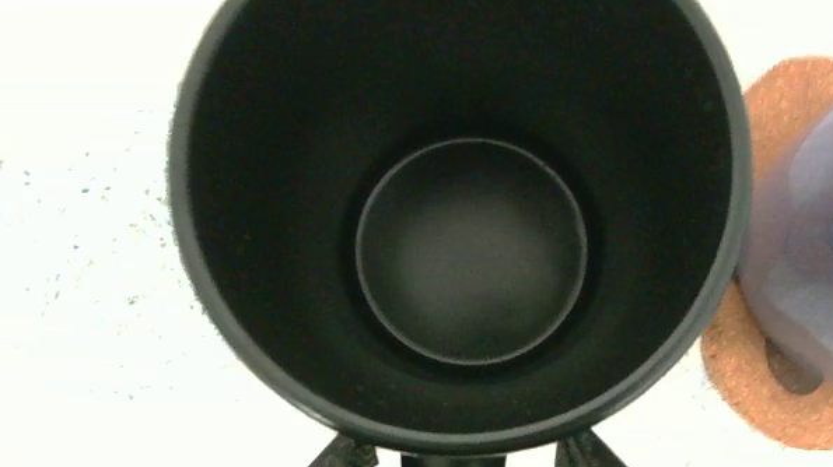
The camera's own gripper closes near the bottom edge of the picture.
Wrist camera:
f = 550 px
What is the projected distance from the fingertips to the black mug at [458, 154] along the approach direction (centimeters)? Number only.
5.5
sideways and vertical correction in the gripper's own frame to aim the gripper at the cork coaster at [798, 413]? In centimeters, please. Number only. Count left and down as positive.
-9.6, 3.8
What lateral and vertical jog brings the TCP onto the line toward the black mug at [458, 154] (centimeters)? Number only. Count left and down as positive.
0.2, -3.6
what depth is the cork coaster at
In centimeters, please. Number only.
15.5
